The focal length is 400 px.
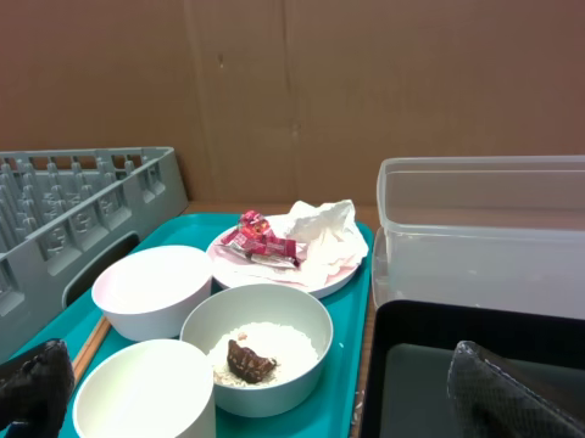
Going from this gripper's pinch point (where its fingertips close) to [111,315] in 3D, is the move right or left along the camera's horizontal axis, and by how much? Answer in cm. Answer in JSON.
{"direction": "left", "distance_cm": 15.4}

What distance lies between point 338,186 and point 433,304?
12.68 inches

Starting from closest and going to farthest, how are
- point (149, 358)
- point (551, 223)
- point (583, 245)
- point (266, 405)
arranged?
point (149, 358)
point (266, 405)
point (583, 245)
point (551, 223)

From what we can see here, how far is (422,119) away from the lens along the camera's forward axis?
1.830 ft

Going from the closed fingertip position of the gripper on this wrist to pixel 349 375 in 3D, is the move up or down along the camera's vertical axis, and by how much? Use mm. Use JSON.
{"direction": "down", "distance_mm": 87}

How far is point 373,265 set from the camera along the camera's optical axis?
458mm

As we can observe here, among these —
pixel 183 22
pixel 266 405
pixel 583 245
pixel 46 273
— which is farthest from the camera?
pixel 183 22

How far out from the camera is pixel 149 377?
243mm

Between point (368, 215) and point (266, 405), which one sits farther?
point (368, 215)

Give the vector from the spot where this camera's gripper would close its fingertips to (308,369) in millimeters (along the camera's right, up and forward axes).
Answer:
(20, -74, 192)

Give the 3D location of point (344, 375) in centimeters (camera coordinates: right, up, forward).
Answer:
(4.1, -12.6, 32.2)

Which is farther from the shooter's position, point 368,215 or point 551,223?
point 368,215

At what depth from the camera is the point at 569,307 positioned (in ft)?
1.15

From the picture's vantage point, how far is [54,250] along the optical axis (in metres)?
0.40

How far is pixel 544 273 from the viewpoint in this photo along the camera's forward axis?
0.34 metres

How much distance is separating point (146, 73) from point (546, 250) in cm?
58.3

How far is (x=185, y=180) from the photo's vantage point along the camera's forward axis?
2.281 feet

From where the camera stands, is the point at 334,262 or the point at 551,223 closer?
the point at 334,262

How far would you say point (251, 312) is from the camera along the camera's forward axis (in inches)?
14.48

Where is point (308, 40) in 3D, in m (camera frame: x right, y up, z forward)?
(0.022, 0.245, 0.543)

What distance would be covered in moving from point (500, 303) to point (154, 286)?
34.0cm

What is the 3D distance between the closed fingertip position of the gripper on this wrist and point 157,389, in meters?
0.18

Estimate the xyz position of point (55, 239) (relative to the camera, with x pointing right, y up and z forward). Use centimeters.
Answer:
(-25.2, -2.1, 39.8)

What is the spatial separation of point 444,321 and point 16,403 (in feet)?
1.07

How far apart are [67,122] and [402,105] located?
588mm

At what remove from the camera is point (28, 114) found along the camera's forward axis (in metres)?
0.71

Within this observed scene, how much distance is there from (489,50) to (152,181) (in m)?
0.48
